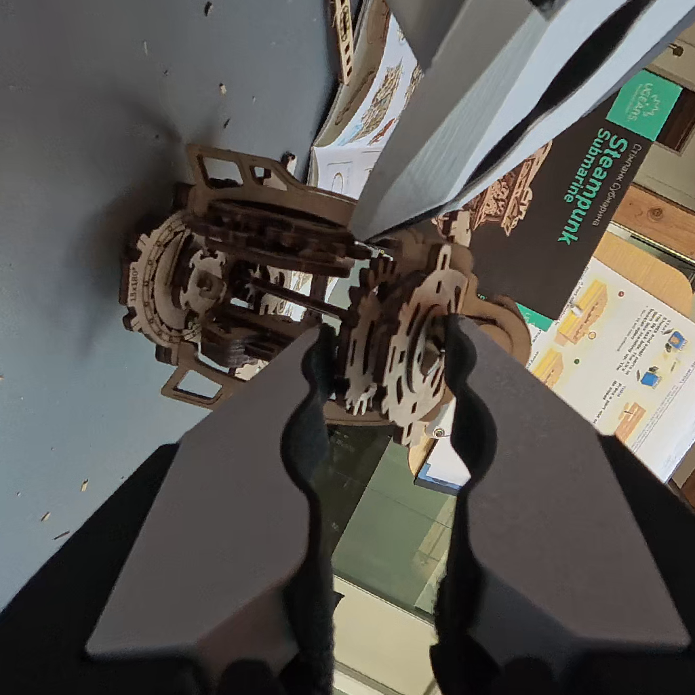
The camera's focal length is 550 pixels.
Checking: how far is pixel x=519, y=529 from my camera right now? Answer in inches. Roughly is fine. Approx. 3in
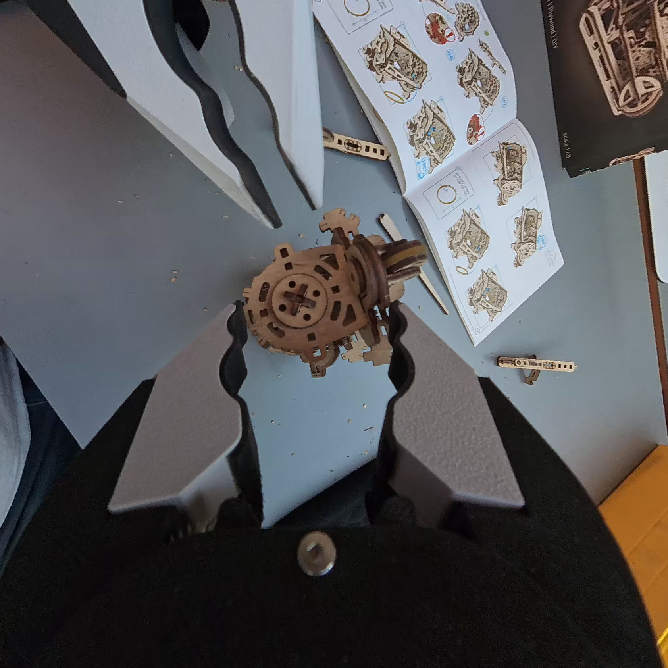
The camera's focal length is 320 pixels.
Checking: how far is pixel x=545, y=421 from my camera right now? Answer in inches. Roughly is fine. Approx. 14in
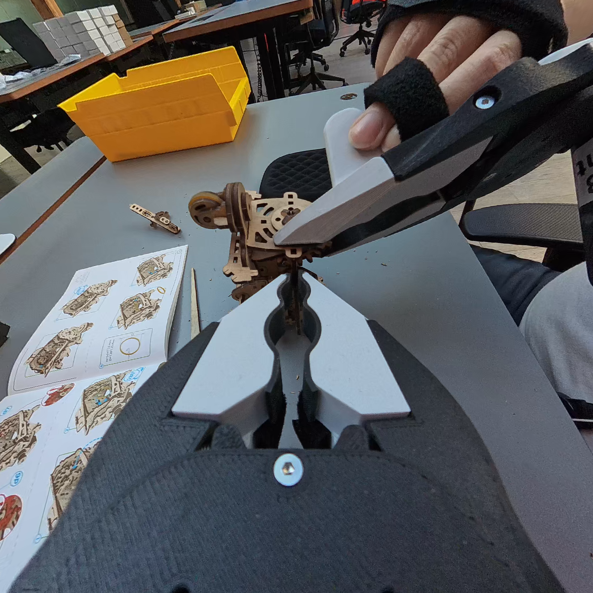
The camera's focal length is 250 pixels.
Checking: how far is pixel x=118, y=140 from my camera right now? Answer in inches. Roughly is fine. Approx. 19in
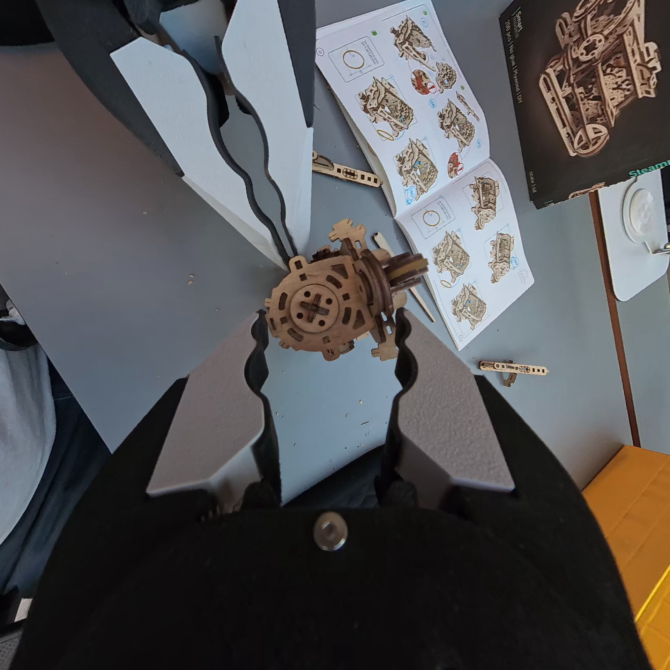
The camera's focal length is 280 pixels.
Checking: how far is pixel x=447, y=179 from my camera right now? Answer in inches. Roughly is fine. Approx. 11in
